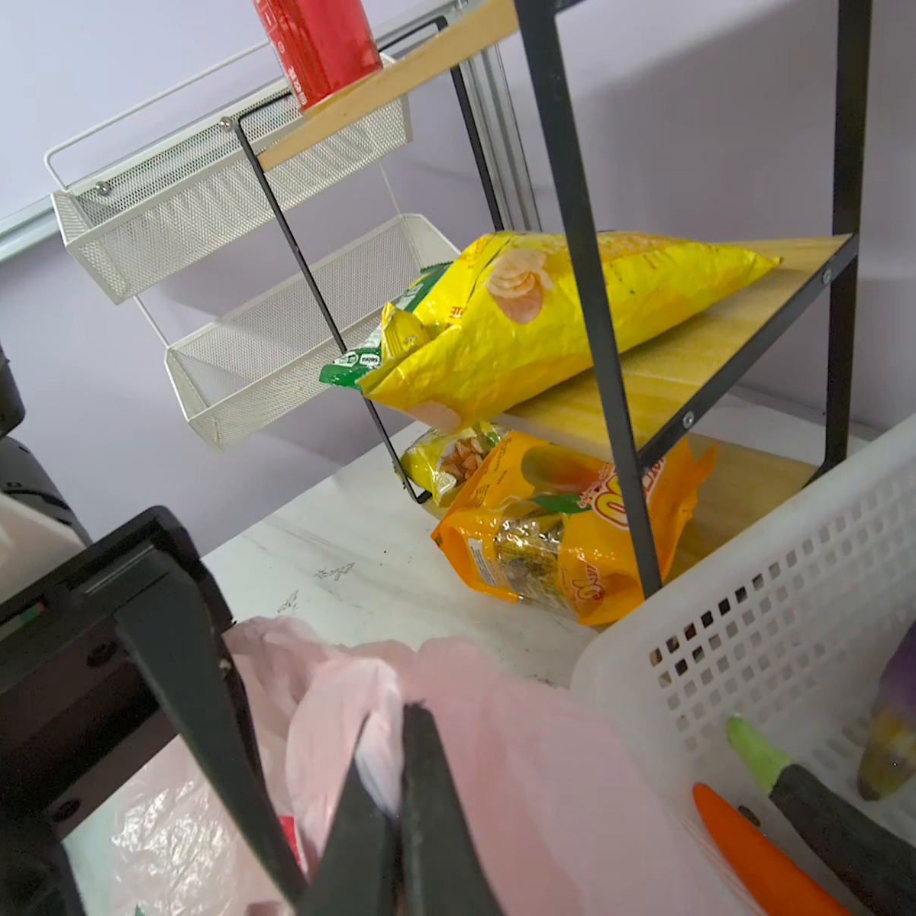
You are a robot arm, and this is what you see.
Quick one: fingertip distance to the orange snack packet?
28.3 centimetres
Are my fingertips within 55 centimetres of the red cola can? (Y/N)
Y
